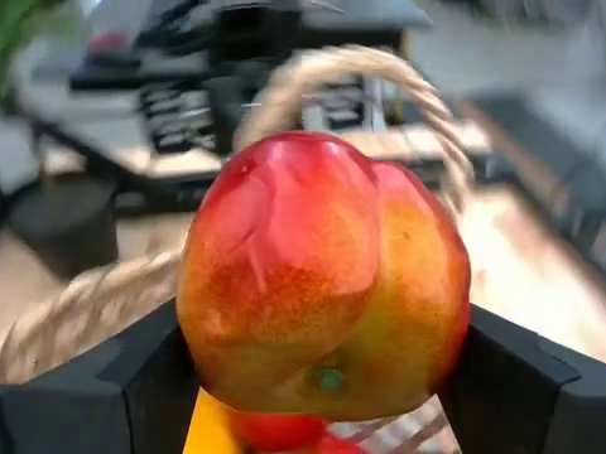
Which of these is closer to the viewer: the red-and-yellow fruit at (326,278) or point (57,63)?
The red-and-yellow fruit at (326,278).
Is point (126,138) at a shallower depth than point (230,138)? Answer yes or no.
No.
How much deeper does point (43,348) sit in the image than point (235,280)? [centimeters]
8.4 centimetres.
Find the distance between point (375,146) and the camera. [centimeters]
68.6 centimetres.
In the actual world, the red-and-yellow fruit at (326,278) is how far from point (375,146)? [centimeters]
64.0 centimetres.
